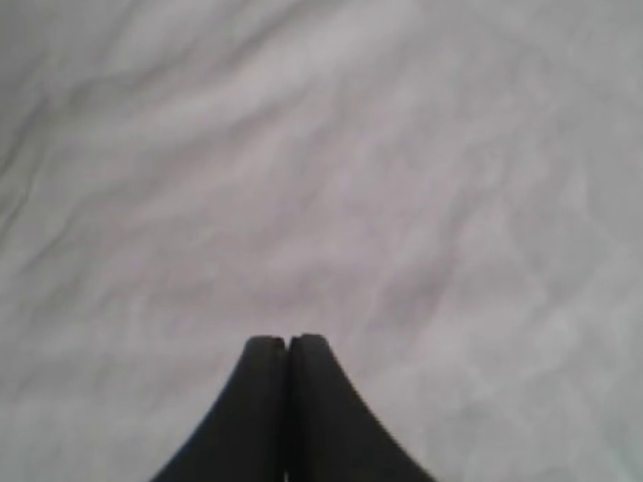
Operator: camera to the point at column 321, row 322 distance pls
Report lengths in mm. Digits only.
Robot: 201
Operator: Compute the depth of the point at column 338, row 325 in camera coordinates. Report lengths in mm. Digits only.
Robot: 201
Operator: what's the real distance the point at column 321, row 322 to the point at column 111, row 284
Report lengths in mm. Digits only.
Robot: 62
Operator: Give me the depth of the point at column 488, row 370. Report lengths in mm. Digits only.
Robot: 192
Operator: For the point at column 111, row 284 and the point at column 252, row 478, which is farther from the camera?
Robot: point at column 111, row 284
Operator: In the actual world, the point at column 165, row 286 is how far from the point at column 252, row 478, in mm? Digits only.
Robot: 126
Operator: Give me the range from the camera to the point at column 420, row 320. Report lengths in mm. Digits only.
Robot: 198
